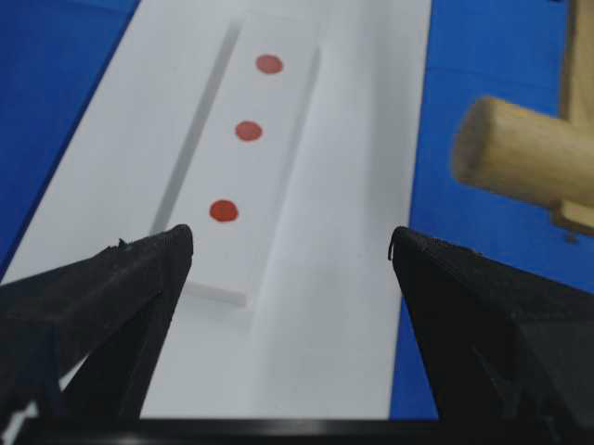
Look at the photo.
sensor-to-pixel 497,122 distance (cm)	24.6
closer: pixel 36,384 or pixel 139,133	pixel 36,384
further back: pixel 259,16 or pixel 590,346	pixel 259,16
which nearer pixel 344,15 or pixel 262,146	pixel 262,146
